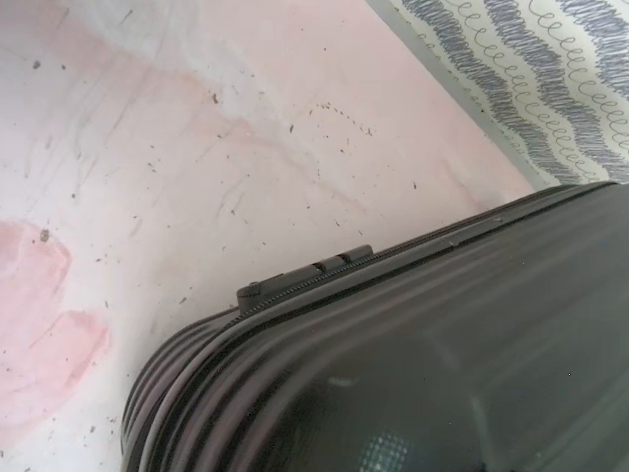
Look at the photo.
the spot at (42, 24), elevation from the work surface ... 0.000 m
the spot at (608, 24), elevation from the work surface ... 0.122 m
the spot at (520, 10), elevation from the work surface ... 0.073 m
